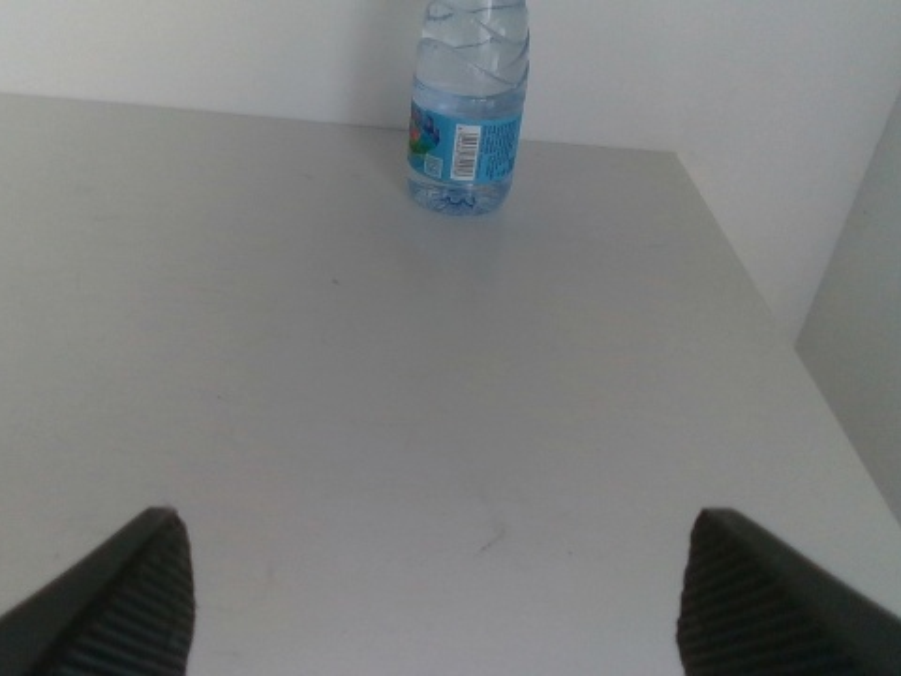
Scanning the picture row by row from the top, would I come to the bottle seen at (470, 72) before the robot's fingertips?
Yes.
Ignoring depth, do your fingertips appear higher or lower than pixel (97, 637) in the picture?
Higher.
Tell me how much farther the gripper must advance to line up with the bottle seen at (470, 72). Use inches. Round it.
16 inches.
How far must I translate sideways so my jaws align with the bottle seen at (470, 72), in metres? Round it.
Right: 0.03 metres.
